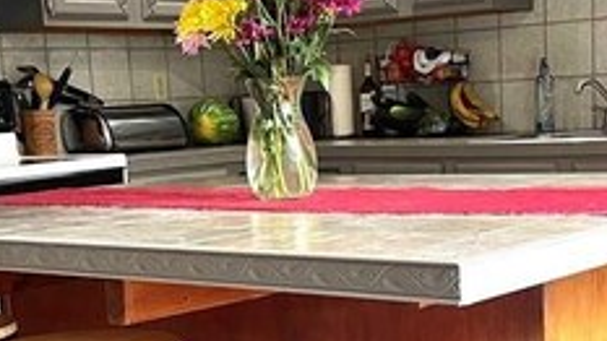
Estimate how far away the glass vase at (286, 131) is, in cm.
237.9
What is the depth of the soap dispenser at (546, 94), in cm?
503.9
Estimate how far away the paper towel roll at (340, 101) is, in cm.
539.8
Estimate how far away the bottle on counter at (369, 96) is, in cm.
535.9
